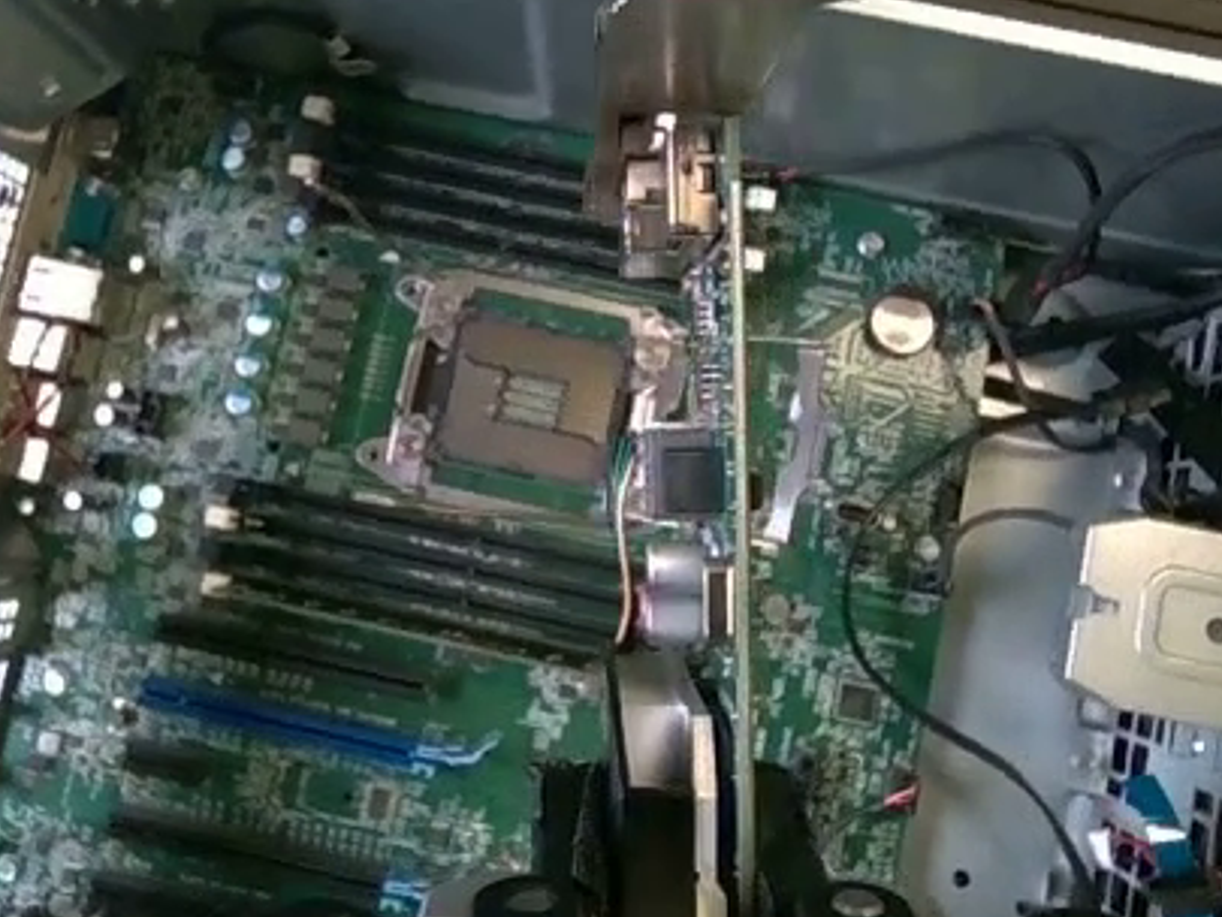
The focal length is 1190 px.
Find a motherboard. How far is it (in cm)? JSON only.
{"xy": [366, 414], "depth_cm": 39.1}
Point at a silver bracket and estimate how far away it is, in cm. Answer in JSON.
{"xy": [1196, 628], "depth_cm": 29.5}
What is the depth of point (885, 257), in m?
0.396
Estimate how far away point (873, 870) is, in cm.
36.9
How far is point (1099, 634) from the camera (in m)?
0.295
